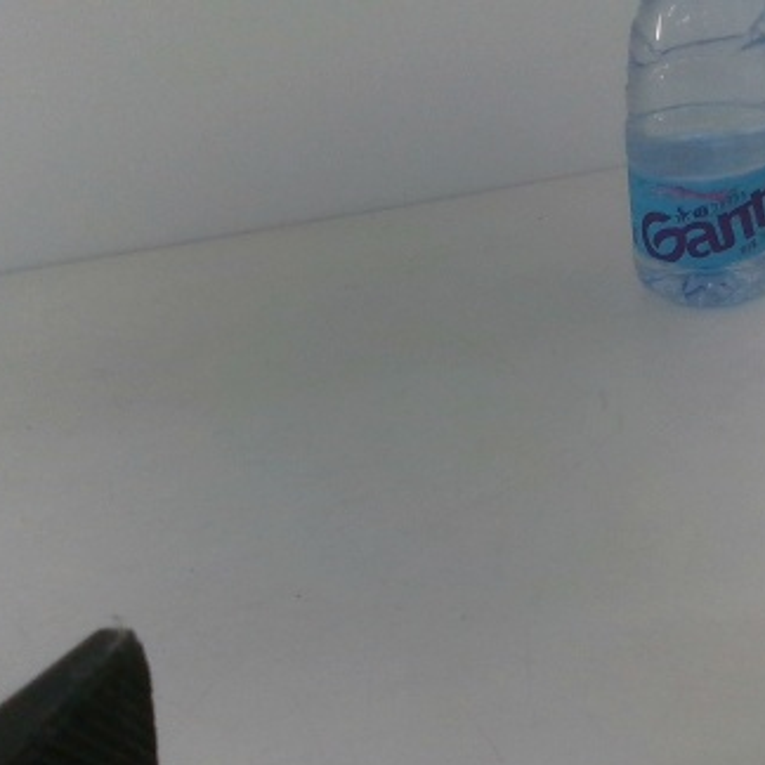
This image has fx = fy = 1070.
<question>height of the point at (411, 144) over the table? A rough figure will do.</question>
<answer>roughly 0.03 meters</answer>
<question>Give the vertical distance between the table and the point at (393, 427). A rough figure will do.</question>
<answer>roughly 0.00 meters</answer>
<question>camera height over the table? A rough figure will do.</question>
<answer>roughly 0.24 meters</answer>
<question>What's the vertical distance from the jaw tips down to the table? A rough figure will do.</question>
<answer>roughly 0.15 meters</answer>
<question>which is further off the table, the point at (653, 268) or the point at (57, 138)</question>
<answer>the point at (57, 138)</answer>
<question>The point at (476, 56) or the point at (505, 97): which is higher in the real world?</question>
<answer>the point at (476, 56)</answer>
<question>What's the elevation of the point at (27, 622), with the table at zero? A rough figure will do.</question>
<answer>roughly 0.00 meters</answer>
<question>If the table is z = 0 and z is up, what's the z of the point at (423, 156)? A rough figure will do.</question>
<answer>roughly 0.02 meters</answer>
